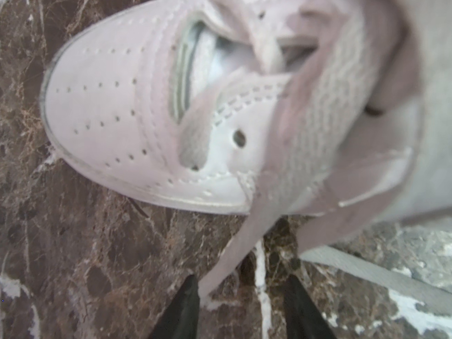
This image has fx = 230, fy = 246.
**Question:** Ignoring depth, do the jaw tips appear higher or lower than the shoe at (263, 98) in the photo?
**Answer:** lower

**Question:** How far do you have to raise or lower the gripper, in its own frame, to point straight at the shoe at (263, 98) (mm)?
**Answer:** 76 mm up

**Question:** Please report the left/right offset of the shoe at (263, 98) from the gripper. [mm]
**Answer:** 6 mm right

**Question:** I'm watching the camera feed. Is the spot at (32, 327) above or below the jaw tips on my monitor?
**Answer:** below

